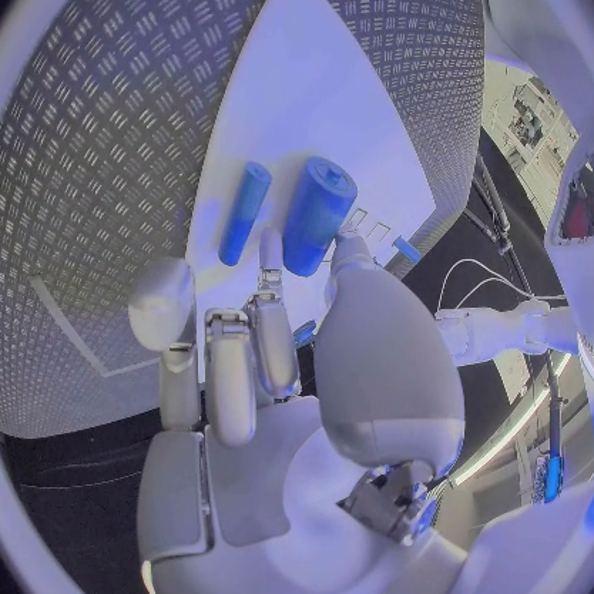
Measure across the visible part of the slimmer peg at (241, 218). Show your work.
True size ≈ 4.9 cm
Edges: (225, 263), (261, 165)
Apparent size = √((261 − 225)² + (263 − 165)²) = 104 px
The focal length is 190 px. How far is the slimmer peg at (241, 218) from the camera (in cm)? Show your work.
Depth = focal length × true size ÷ apparent size = 190 × 4.9 ÷ 104 = 9.0 cm
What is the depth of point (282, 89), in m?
0.07
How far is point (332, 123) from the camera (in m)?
0.09
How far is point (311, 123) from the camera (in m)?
0.09
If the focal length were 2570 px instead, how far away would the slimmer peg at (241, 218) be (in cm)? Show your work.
Depth = focal length × true size ÷ apparent size = 2570 × 4.9 ÷ 104 = 121.1 cm
